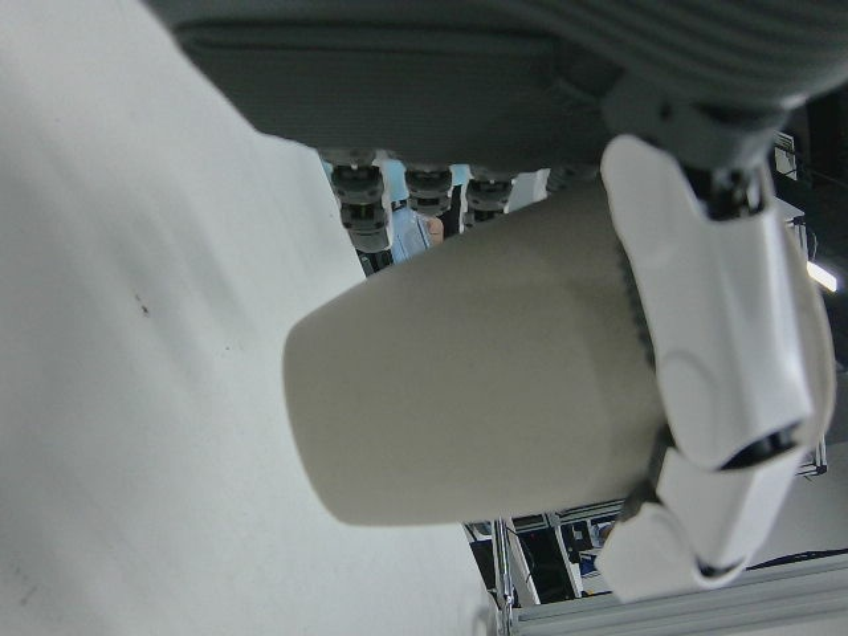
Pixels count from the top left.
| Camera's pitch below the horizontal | 12° |
